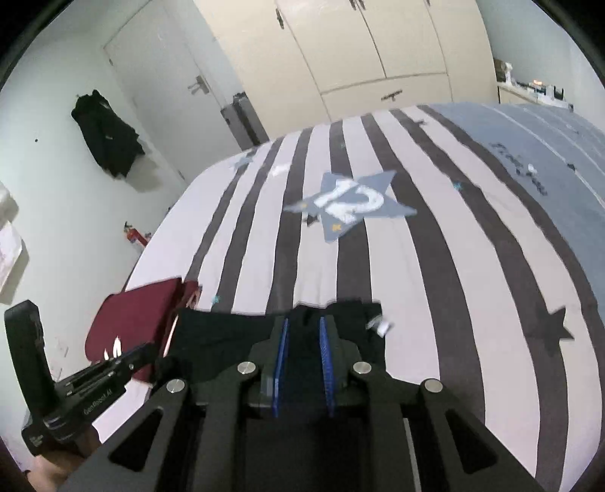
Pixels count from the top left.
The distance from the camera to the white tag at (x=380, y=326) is twenty-four centimetres.
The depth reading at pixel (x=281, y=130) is one hundred thirty-one centimetres.
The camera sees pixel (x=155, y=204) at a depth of one hundred ninety-six centimetres.
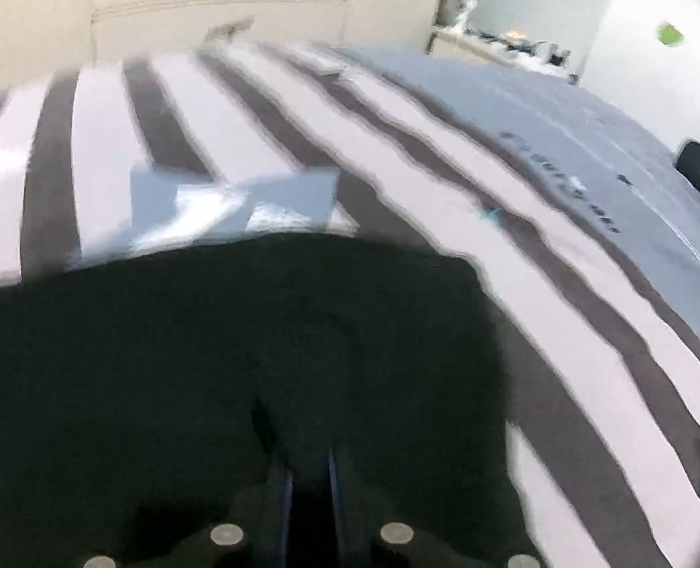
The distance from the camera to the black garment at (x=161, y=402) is fourteen centimetres.
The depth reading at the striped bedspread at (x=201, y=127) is thirty-five centimetres.
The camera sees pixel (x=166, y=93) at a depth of forty-one centimetres.
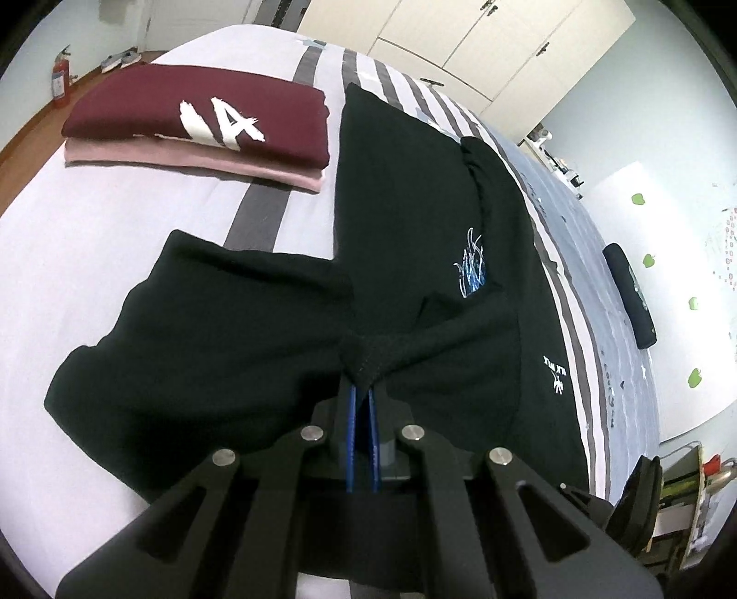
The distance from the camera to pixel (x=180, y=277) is eighteen centimetres.
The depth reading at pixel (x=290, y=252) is twenty-three centimetres.
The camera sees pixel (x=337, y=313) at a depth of twenty-two centimetres.
